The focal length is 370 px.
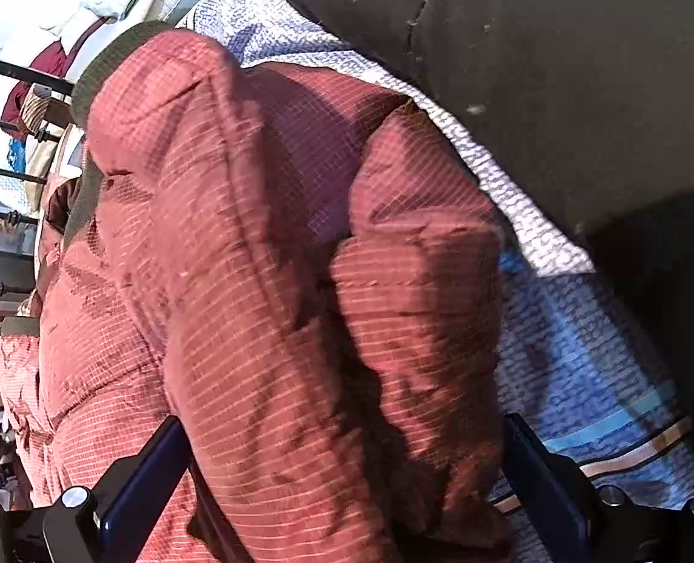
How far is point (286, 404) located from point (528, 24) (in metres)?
0.10

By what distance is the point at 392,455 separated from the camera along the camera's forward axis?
0.08 m

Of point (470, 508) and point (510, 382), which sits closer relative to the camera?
point (470, 508)

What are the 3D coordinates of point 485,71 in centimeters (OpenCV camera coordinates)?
(3.5, -5.4, 7.9)

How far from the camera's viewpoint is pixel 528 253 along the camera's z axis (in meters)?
0.13

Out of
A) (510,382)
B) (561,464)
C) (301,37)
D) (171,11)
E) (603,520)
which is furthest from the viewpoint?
(171,11)

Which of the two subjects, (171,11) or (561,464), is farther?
(171,11)

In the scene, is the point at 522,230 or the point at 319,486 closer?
the point at 319,486

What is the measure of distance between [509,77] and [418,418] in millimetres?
85

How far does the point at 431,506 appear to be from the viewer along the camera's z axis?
0.08 metres

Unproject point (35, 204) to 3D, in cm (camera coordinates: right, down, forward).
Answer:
(-118.6, -32.4, 103.7)

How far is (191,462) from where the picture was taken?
98 mm

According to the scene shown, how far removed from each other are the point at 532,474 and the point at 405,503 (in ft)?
0.11

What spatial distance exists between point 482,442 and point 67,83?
94.4 centimetres

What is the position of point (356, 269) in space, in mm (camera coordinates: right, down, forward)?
(2, -3, 87)

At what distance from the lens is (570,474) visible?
0.07 metres

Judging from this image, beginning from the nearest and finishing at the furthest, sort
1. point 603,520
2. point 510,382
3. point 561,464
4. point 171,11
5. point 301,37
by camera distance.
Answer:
1. point 603,520
2. point 561,464
3. point 510,382
4. point 301,37
5. point 171,11

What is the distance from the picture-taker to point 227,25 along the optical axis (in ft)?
0.61

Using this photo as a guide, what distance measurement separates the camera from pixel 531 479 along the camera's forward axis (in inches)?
3.10

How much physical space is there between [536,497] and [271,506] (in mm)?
66

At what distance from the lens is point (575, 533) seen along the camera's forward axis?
0.175 feet

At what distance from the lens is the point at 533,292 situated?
0.12m
